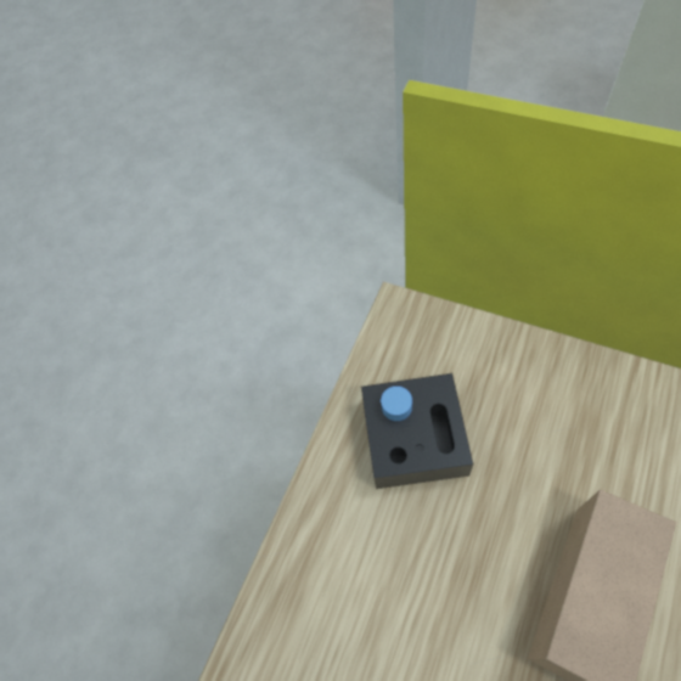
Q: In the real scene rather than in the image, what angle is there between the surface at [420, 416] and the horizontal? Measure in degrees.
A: 0
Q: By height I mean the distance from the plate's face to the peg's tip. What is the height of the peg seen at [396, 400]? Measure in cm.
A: 1.8
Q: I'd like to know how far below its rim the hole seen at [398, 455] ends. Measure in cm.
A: 2.5
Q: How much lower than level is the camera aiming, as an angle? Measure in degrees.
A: 61
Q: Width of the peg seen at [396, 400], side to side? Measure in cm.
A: 3.1
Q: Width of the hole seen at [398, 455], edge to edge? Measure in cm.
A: 1.8
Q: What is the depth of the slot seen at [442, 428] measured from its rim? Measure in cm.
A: 3.1
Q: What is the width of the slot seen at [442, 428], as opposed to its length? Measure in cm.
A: 1.8
